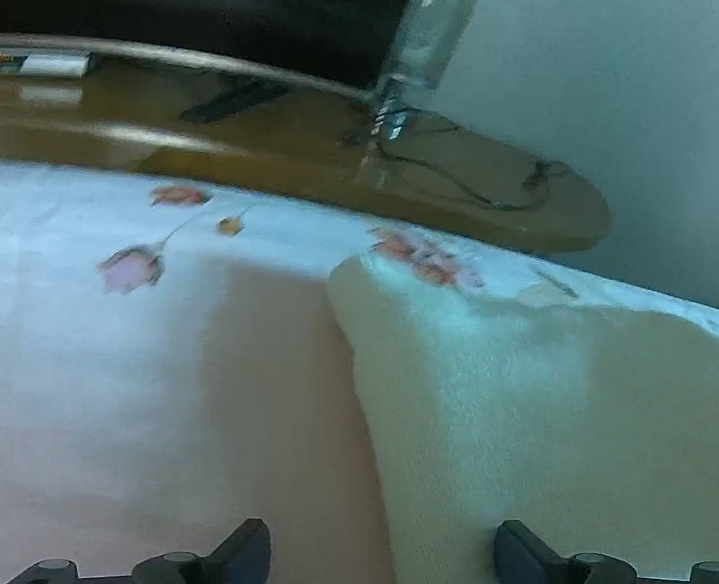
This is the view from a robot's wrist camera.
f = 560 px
[request] Given the spot at pixel (664, 268) and the spot at pixel (202, 488), return the one farther from the camera.
[reply] the spot at pixel (664, 268)
[request] What is the range offset of the spot at pixel (456, 196) behind the spot at pixel (26, 537)? No need to be exact.
[reply] by 58 centimeters
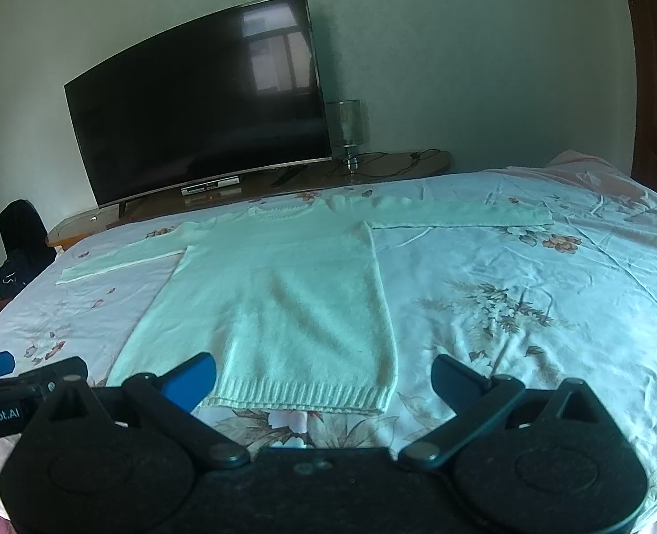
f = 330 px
[request] Given the spot at pixel (235, 54) and the spot at pixel (108, 381), return the one farther from the camera.
[reply] the spot at pixel (235, 54)
